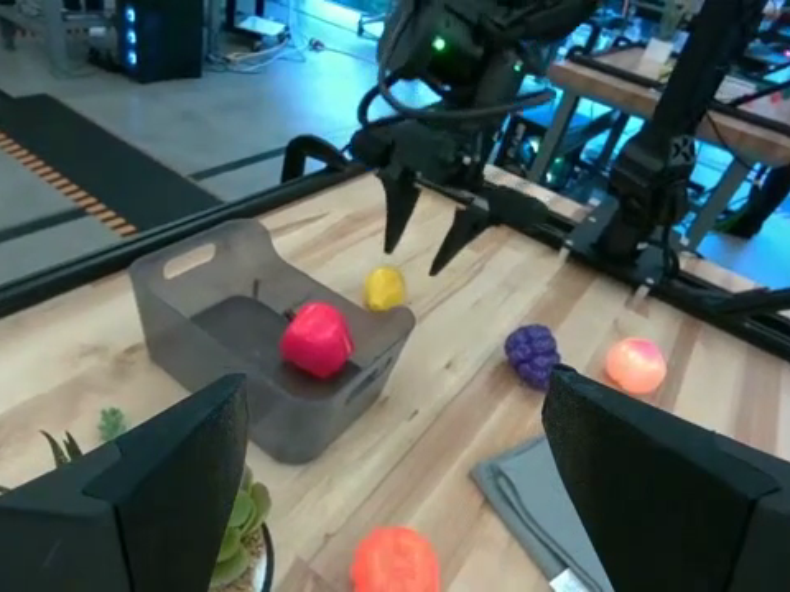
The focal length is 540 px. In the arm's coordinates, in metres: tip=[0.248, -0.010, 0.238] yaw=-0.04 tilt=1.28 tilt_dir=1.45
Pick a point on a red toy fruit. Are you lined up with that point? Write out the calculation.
Red toy fruit: pixel (315, 339)
Spot straight below the gripper: below the picture
Offset right in the picture: about 0.015 m
Offset up in the picture: about 0.246 m
Picture right, in the arm's axes = (cos(yaw), sin(yaw)) = (cos(-0.04), sin(-0.04)) = (0.999, -0.040)
Picture up, in the arm's axes = (-sin(yaw), cos(yaw)) = (0.040, 0.999)
Move = offset right * picture right + offset up * picture up = 0.015 * (0.999, -0.040) + 0.246 * (0.040, 0.999) = (0.025, 0.245) m
New position = tip + move = (0.248, -0.010) + (0.025, 0.245) = (0.273, 0.235) m
Distance to move = sqrt(0.025^2 + 0.245^2) = 0.246 m
Lined up (within 0.02 m)? 0.246 >= 0.02, so no
